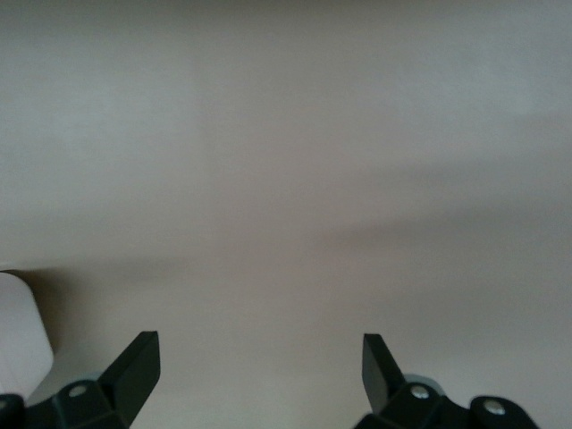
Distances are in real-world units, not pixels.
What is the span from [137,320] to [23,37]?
44.4 centimetres

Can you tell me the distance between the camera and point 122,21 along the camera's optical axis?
46.4cm

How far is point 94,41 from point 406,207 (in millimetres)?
509

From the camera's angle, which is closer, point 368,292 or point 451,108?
point 451,108

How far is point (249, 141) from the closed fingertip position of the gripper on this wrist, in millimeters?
387

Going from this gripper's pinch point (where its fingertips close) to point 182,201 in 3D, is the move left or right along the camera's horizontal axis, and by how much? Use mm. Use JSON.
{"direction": "left", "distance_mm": 150}

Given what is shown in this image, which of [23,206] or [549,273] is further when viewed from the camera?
[549,273]

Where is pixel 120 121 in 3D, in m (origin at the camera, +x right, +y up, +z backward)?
(-0.242, 0.135, -0.495)

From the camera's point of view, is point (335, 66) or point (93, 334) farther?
point (93, 334)

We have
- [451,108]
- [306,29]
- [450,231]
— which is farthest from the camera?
[450,231]

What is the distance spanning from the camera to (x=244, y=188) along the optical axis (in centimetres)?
52.6

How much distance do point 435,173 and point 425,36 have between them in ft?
0.65

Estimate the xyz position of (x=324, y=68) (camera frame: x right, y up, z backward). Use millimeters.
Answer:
(52, 209, -488)

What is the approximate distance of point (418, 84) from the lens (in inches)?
19.56

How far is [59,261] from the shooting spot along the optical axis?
21.48 inches

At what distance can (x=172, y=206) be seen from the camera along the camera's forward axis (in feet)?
1.74

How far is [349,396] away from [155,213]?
1.535 feet

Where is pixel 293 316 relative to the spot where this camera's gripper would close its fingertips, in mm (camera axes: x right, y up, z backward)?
(20, -110, -418)

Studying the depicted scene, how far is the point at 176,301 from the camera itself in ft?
1.87

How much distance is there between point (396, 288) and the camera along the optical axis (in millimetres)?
575

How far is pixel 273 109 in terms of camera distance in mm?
499

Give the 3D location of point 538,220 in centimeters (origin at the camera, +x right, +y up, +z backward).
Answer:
(40.4, -0.7, -55.3)

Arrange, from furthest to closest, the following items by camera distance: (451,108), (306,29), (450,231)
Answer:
(450,231), (451,108), (306,29)

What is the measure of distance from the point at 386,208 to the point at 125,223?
0.41m

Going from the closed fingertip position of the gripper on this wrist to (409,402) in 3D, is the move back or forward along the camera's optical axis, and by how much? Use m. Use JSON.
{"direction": "back", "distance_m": 0.064}

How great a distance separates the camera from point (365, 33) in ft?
1.57
